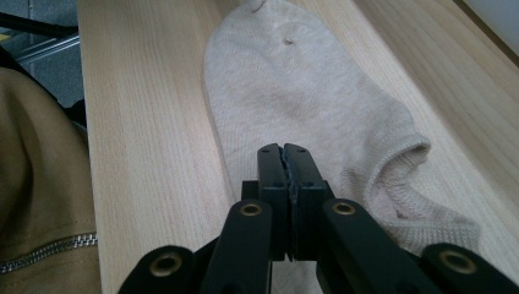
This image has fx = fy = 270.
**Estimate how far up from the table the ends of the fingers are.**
The drop is 0.015 metres.

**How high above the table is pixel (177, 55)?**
Its height is 0.000 metres.

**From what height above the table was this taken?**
It's 0.123 metres up.

